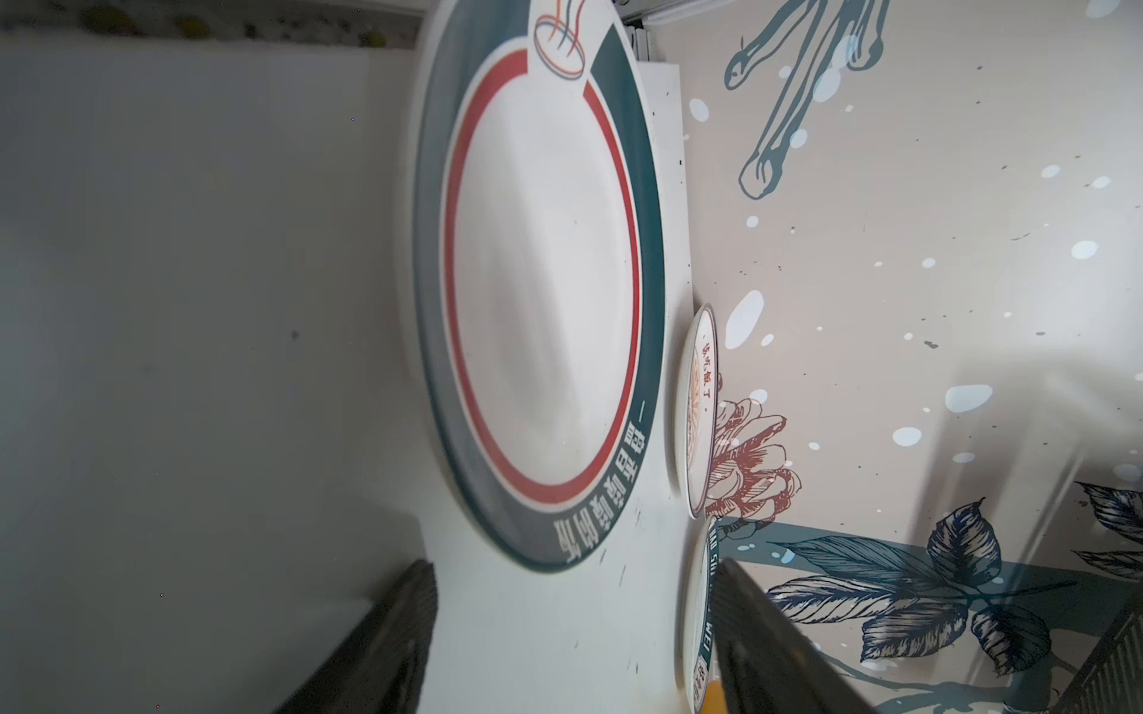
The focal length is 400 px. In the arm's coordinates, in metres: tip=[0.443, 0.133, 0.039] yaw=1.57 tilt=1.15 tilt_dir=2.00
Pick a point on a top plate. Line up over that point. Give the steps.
Top plate: pixel (533, 229)
Going straight down, the gripper lands at: (462, 547)
Error right in the picture ≈ 0.029 m
Error up in the picture ≈ 0.083 m
Picture right, in the arm's axes = (cos(yaw), sin(yaw)) = (cos(1.57), sin(1.57)) = (0.001, 1.000)
Picture up, in the arm's axes = (-sin(yaw), cos(yaw)) = (-1.000, 0.001)
Move = error right * picture right + error up * picture up = 0.029 * (0.001, 1.000) + 0.083 * (-1.000, 0.001) = (-0.083, 0.029) m
Target = tip + move = (0.443, 0.133) + (-0.083, 0.029) = (0.360, 0.162) m
Length of the move = sqrt((-0.083)^2 + 0.029^2) = 0.088 m
Lined up already (within 0.02 m)? 0.088 >= 0.02, so no
